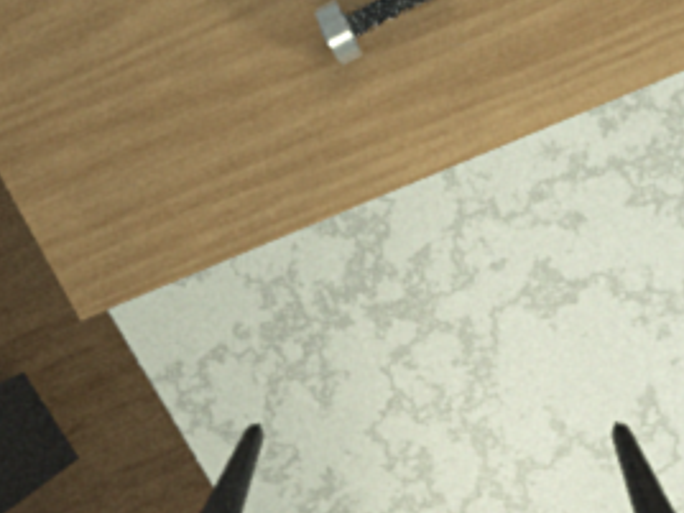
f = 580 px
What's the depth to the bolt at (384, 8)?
12.7 inches.

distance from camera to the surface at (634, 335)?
13.1 inches.

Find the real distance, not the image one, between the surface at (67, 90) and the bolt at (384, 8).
7.7 inches.

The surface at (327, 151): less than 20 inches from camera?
Yes.

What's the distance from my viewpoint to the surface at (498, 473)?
14.3 inches.

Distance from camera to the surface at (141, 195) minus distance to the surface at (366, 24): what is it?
2.3 inches.

